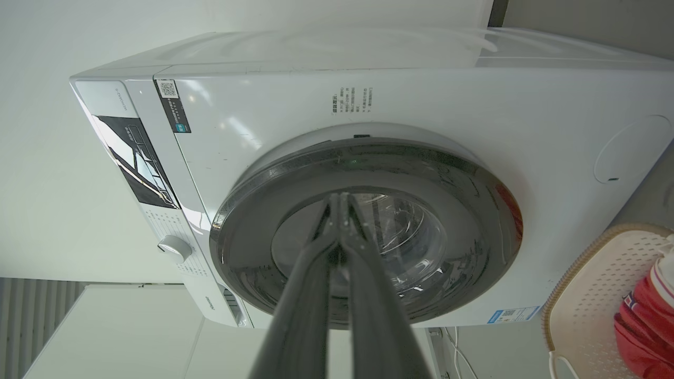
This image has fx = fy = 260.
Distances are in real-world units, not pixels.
[INFO] dist the point at (533, 160) to the point at (168, 246): 24.1 in
[INFO] estimated depth of the point at (319, 19): 32.3 in
[INFO] the point at (494, 92) vs the point at (533, 160) nearer: The point at (494, 92)
[INFO] the point at (210, 337) to the point at (590, 134) depth separation: 33.2 in
[INFO] distance from camera to the point at (168, 246): 17.9 in
